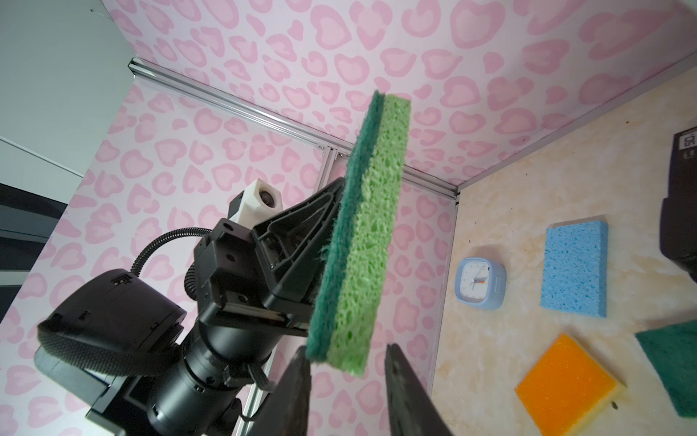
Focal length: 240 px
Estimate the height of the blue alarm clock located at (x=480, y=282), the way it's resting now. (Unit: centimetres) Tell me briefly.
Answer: It stands 4.0 centimetres high.
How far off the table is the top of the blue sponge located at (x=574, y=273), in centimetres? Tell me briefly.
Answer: It reaches 1.5 centimetres.
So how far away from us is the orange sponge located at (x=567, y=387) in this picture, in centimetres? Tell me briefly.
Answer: The depth is 30.5 centimetres.
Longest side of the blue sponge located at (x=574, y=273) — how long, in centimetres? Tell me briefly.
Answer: Somewhere around 11.7 centimetres.
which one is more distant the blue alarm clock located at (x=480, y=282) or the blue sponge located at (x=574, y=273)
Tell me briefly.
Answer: That would be the blue alarm clock.
